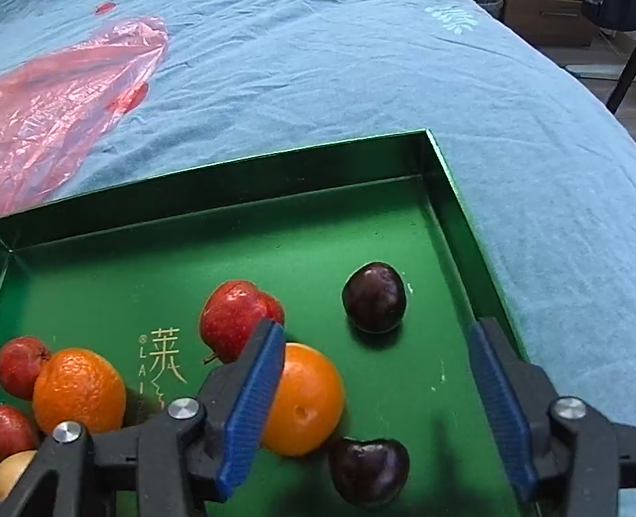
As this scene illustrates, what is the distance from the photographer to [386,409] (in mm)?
157

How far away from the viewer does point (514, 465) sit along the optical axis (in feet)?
0.23

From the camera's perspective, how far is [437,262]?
0.19 meters

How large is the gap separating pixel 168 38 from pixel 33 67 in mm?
207

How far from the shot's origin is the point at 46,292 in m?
0.22

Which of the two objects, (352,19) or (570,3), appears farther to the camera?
(570,3)

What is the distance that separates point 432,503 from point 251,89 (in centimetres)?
29.9

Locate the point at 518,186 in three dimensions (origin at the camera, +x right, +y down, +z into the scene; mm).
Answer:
(110, -39, 211)

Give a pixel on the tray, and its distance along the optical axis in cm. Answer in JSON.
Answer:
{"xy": [184, 186], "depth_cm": 22.0}

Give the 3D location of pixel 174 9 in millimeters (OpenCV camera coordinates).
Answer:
(-215, -340, 489)

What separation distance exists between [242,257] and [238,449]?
0.454ft

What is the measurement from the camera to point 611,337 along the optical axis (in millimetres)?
146

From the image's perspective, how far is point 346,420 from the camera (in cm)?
15.8

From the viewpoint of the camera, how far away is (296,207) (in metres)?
0.23

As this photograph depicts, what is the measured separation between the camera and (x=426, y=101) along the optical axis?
27.1 centimetres

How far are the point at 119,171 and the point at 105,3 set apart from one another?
0.56 meters

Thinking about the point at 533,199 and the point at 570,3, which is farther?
the point at 570,3

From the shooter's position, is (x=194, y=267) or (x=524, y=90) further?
(x=524, y=90)
